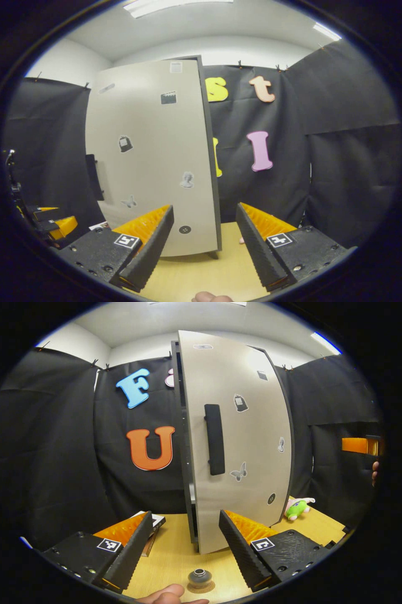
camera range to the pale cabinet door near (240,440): 29.6 centimeters
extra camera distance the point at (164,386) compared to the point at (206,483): 49.2 centimeters
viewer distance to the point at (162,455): 77.3 centimeters
